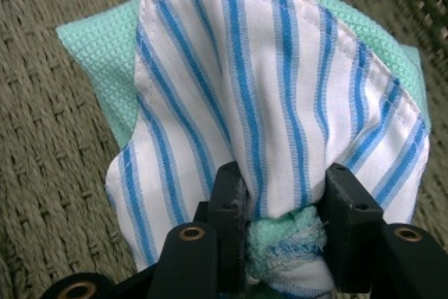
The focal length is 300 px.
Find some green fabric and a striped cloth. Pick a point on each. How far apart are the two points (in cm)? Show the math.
Green fabric: at (98, 38), depth ≈ 10.4 cm
Striped cloth: at (270, 93), depth ≈ 8.7 cm
Gap in the image plane ≈ 6.3 cm
Depth gap = 10.4 − 8.7 = 1.7 cm
Total distance = √(gap in the image plane² + depth gap²) = √(6.3² + 1.7²) = 6.5 cm
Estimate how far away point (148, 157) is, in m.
0.11
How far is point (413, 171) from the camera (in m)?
0.10
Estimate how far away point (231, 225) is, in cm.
7.6
